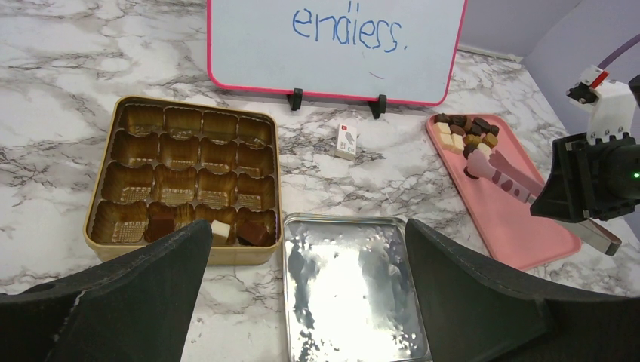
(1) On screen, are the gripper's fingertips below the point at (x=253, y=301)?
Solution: No.
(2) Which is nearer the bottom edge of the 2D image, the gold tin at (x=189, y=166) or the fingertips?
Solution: The fingertips are closer to the bottom edge than the gold tin at (x=189, y=166).
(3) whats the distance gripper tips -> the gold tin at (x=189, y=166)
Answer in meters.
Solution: Distance is 0.291 m.
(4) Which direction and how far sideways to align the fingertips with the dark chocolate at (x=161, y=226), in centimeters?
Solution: From here, 15.5 cm to the left.
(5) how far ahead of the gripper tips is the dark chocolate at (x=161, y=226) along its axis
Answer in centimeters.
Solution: Approximately 9.8 cm.
